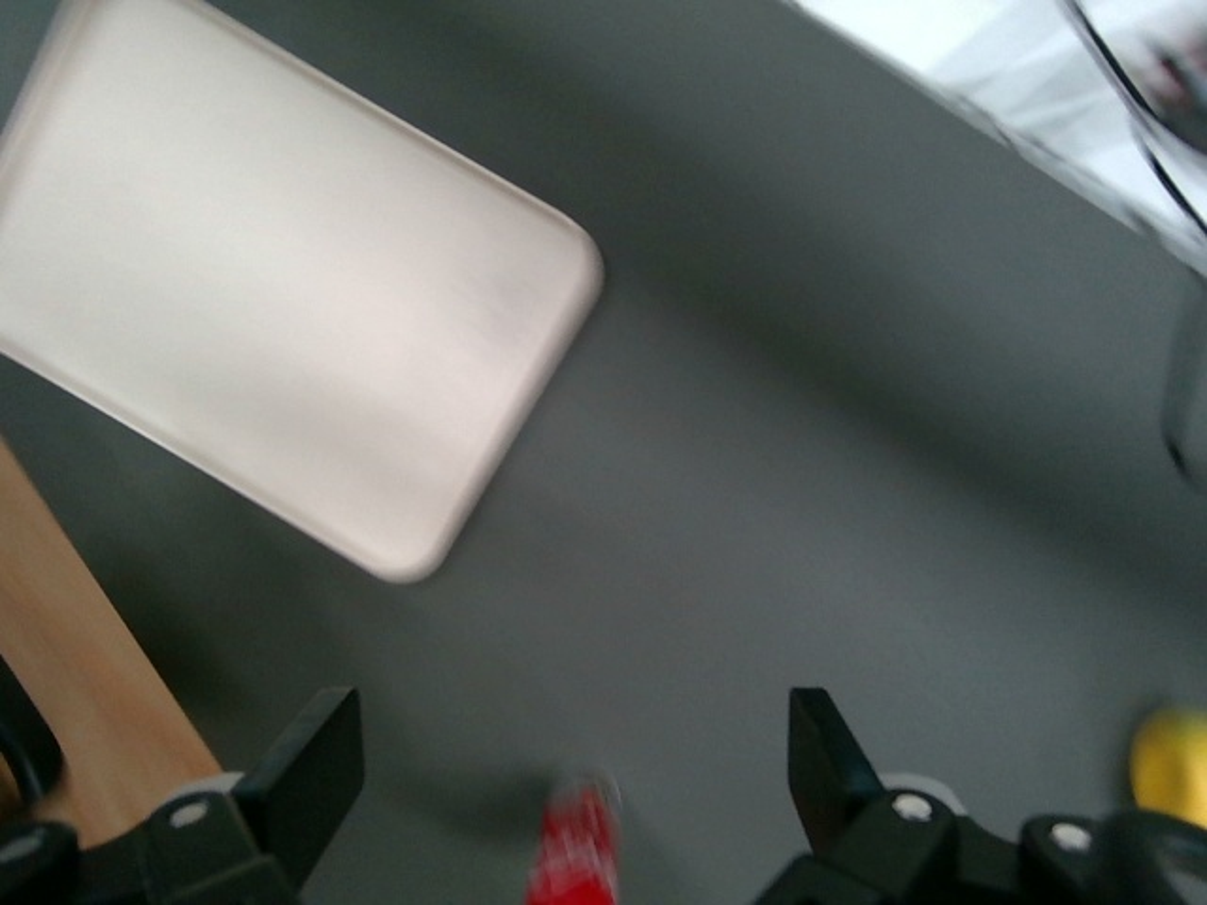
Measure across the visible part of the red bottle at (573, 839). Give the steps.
Actual size ~ 4.9 cm
Opposite edges: (539, 839), (616, 840)
Apparent size = sqrt((616 - 539)**2 + (840 - 839)**2) = 77 px
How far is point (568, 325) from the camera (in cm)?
48.9
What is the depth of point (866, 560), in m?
0.493
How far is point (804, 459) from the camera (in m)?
0.489
